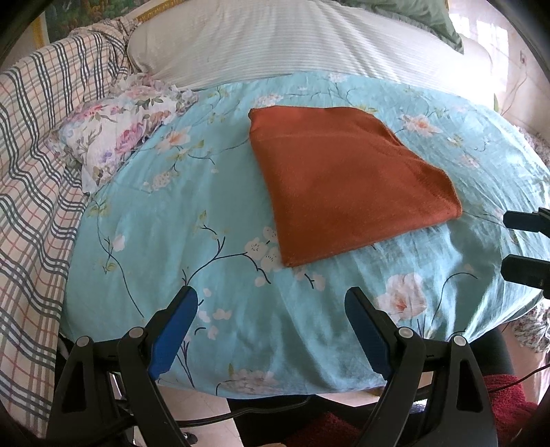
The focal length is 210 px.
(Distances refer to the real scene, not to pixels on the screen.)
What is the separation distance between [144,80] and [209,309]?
2.520ft

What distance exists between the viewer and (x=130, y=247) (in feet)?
0.82

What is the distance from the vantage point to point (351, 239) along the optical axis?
7.49 inches

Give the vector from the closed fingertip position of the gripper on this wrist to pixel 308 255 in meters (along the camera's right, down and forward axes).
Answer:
(0.034, -0.012, 0.061)

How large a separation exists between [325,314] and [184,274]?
0.491 ft

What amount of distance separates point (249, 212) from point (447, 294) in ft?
0.83

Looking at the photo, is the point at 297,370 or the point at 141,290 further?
the point at 141,290

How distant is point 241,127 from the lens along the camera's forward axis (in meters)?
0.40

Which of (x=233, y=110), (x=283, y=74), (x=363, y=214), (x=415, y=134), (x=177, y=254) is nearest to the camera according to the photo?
(x=363, y=214)

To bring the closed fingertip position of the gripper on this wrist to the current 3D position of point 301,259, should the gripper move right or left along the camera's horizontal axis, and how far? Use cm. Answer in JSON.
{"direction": "right", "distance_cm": 2.9}

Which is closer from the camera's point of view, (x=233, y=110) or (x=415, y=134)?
(x=415, y=134)

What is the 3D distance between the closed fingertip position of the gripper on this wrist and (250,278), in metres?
0.08

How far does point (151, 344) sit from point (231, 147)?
1.177 feet

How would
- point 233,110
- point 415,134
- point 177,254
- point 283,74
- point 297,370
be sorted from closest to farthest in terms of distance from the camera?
point 297,370
point 177,254
point 415,134
point 233,110
point 283,74

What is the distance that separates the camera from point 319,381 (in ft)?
0.54

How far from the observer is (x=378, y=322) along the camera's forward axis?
79 millimetres

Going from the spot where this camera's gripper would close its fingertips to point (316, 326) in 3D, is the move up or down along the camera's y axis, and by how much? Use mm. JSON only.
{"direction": "down", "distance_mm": 50}

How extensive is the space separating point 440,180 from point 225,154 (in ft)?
1.12

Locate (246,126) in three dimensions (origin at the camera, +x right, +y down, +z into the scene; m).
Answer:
(-0.049, -0.214, 0.398)

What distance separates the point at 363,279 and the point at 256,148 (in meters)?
0.23

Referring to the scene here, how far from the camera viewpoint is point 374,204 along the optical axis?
0.20m

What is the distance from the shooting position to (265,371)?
0.17m

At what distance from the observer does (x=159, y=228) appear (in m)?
0.27

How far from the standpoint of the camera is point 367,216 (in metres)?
0.20

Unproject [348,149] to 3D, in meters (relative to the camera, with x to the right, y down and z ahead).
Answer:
(0.106, -0.111, 0.263)

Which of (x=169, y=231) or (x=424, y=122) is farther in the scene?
(x=424, y=122)

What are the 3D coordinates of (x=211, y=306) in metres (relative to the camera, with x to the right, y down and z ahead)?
(-0.058, 0.073, 0.191)
